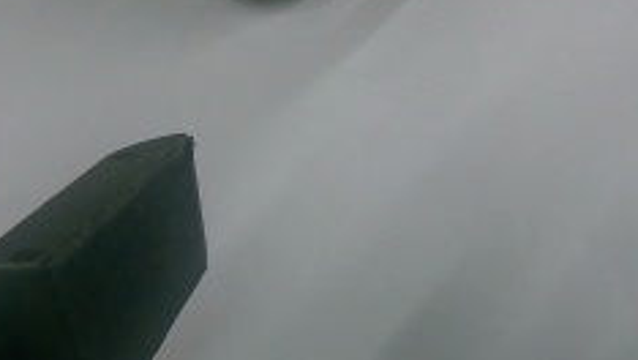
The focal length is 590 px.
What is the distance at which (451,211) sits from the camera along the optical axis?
14.6 cm

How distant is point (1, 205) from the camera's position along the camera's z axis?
0.186 m

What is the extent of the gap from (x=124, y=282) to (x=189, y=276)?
19mm

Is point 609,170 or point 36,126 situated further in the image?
point 36,126

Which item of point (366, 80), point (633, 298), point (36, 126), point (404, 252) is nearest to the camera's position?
point (633, 298)

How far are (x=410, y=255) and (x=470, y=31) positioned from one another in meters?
0.079

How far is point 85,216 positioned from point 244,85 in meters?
0.116

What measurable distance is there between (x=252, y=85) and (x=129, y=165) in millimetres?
99

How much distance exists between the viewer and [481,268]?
0.443ft

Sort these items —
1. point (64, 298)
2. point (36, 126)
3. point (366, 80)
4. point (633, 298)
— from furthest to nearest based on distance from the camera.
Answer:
point (36, 126) → point (366, 80) → point (633, 298) → point (64, 298)

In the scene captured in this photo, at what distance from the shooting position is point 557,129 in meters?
0.151

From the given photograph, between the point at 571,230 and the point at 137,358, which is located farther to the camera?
the point at 571,230

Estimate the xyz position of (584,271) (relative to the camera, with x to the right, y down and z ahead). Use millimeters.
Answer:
(61, 21, 127)

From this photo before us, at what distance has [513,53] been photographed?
170mm

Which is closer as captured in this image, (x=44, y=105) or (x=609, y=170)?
(x=609, y=170)

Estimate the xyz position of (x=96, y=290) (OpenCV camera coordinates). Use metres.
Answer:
(-0.026, 0.013, 0.076)

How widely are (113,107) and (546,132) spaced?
0.133 meters

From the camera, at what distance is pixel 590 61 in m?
0.161

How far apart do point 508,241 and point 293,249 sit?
0.053 meters

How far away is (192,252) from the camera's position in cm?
10.1

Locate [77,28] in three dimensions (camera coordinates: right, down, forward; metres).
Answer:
(-0.085, -0.054, 0.228)

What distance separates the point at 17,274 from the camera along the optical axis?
6.9 cm

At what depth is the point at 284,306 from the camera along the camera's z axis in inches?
5.63
